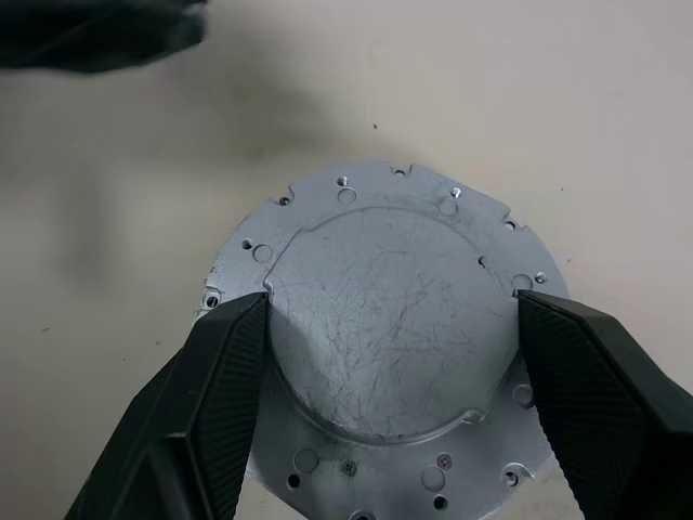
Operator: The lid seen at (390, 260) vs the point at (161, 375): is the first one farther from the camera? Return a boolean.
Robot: true
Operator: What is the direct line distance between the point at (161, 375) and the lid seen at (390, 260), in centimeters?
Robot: 5.4 centimeters
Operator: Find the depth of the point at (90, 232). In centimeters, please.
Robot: 13.4 centimeters
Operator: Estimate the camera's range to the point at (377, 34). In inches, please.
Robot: 6.8 inches
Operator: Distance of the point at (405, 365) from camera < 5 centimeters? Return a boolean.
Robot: false
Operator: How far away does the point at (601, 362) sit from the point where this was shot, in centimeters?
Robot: 6.6 centimeters
